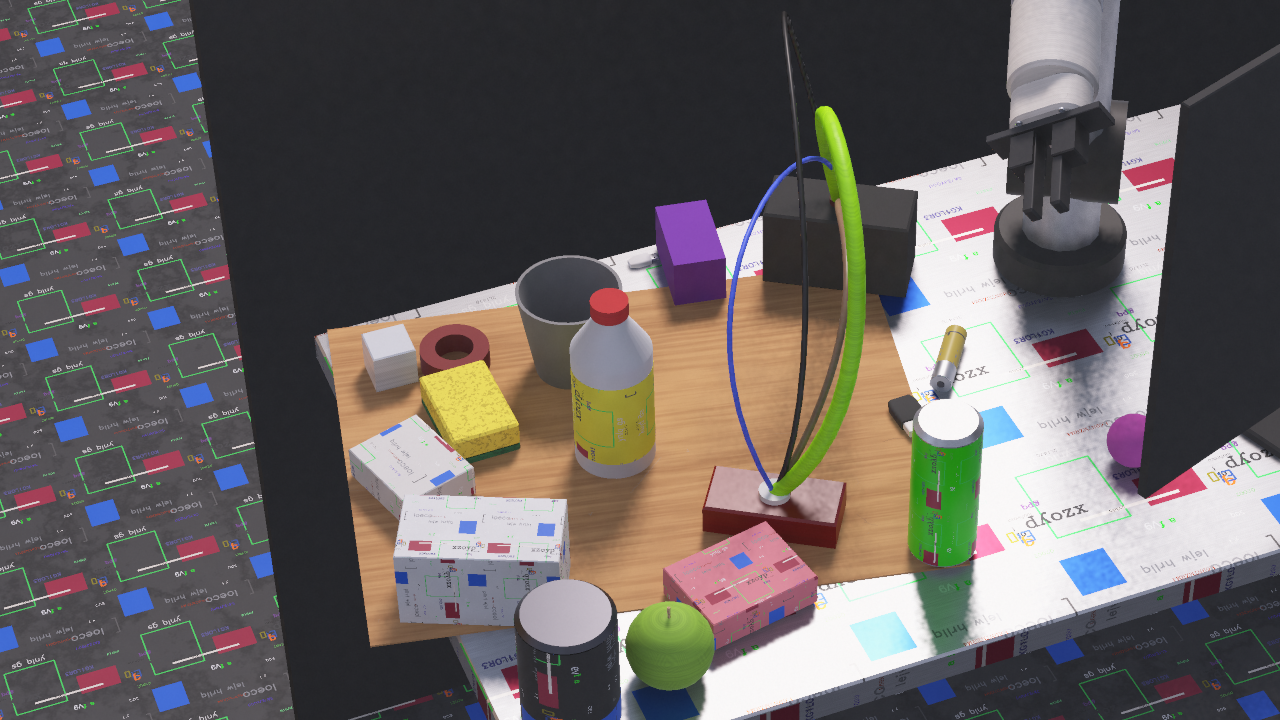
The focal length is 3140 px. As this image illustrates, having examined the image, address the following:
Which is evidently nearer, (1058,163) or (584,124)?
(1058,163)

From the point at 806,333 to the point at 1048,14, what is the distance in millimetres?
327

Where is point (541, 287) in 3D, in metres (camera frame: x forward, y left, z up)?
(2.577, 0.081, 0.060)

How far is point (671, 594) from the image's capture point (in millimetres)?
2383

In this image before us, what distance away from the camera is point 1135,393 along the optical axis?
2.554 m

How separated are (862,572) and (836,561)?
0.075ft

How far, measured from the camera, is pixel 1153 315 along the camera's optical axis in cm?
262.6

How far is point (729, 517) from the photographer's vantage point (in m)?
2.427

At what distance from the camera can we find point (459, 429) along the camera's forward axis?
2.499 metres

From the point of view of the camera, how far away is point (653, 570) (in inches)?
95.12

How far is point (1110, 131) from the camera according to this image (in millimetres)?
2560

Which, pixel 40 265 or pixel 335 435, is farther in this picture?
pixel 40 265

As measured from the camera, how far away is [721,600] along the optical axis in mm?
2351

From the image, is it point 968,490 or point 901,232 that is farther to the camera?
point 901,232

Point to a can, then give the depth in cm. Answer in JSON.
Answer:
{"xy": [568, 653], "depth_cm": 221.1}

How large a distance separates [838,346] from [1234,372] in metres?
0.300

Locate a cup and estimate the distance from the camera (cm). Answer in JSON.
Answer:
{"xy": [559, 309], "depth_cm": 259.6}

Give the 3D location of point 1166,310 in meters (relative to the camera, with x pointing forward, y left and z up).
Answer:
(2.211, -0.371, 0.035)

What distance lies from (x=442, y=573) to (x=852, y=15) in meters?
0.895
